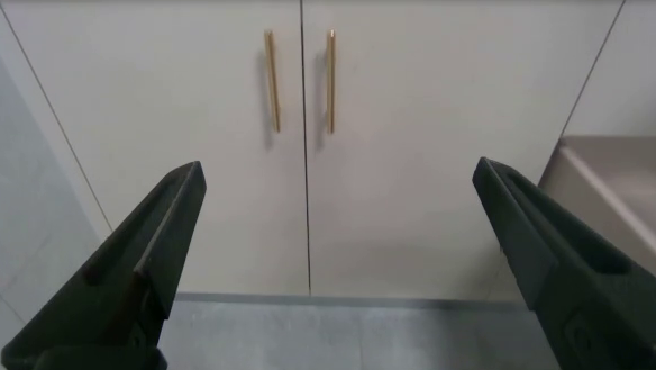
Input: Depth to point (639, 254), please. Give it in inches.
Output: Somewhere near 17.3 in.
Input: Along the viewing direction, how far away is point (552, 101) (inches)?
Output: Estimated at 21.1 in.
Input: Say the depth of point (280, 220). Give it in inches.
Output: Around 27.0 in.
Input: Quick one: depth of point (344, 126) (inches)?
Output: It's roughly 22.2 in from the lens.
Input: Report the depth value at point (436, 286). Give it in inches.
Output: Maybe 31.7 in.
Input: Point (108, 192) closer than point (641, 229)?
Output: No.
